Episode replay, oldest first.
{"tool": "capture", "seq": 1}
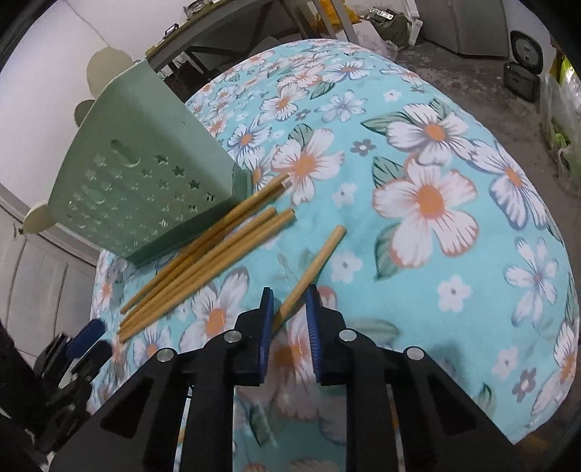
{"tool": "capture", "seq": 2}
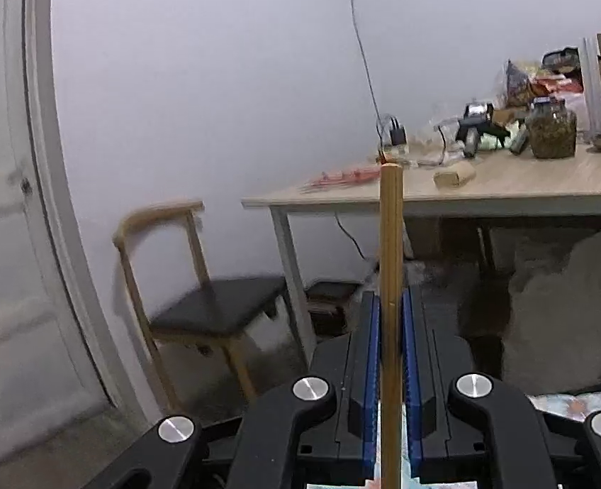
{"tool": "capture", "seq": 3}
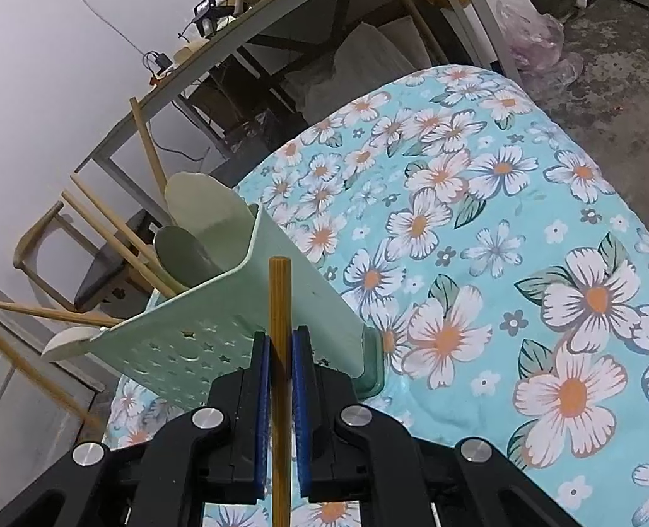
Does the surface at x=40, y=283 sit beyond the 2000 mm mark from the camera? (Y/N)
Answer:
N
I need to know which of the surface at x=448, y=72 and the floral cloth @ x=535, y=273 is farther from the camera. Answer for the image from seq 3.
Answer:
the surface at x=448, y=72
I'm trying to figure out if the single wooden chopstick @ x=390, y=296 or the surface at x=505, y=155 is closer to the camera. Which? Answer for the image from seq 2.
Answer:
the single wooden chopstick @ x=390, y=296
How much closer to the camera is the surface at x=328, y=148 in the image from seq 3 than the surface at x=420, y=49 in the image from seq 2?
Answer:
1488 mm
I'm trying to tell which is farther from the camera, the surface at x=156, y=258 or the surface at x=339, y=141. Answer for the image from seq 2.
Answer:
the surface at x=339, y=141
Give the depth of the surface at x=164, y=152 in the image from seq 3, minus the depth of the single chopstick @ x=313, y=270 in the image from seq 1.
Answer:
1875 mm
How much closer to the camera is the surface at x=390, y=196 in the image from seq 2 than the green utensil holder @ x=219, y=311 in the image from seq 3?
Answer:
86 mm
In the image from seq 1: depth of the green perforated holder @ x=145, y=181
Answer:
133 mm
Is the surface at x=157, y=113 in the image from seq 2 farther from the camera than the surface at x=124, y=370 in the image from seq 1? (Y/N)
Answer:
Y
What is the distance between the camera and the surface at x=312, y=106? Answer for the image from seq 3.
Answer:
1176 mm
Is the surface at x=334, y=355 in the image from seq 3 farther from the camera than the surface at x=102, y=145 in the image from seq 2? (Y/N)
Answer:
N
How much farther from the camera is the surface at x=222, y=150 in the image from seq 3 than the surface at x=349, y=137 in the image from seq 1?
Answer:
1108 mm
